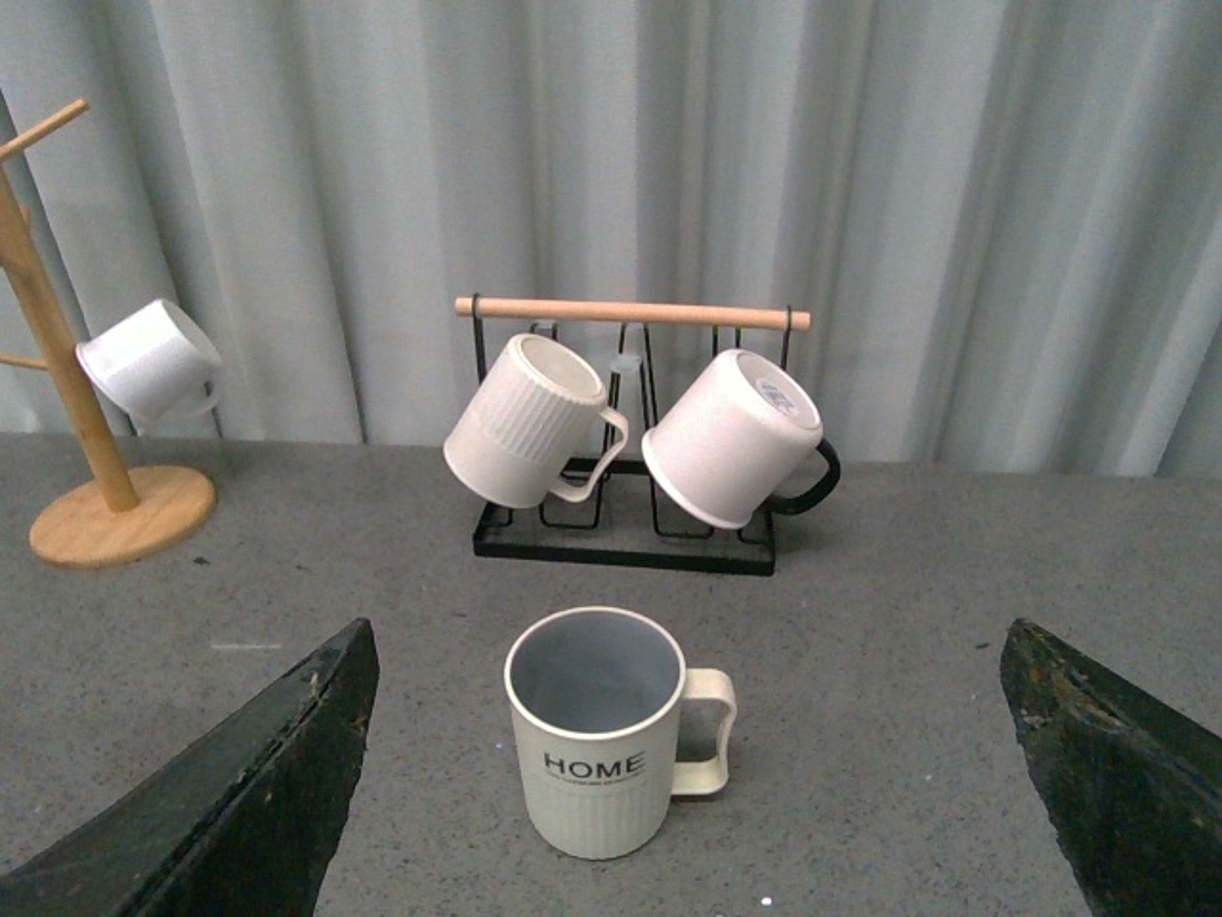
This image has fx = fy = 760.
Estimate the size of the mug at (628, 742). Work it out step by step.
Actual size ~ 11.3 cm
Opposite edges: (605, 608), (646, 842)
Apparent size = sqrt((646 - 605)**2 + (842 - 608)**2) = 238 px
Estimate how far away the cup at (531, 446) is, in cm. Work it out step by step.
Actual size ~ 11.4 cm
Opposite edges: (495, 501), (586, 364)
Apparent size = sqrt((586 - 495)**2 + (501 - 364)**2) = 164 px
Distance = focal length * actual size / apparent size = 760 * 11.4 / 164 = 52.8 cm
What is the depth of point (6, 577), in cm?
55.1
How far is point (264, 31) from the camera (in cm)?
53.7
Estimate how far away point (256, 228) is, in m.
0.607
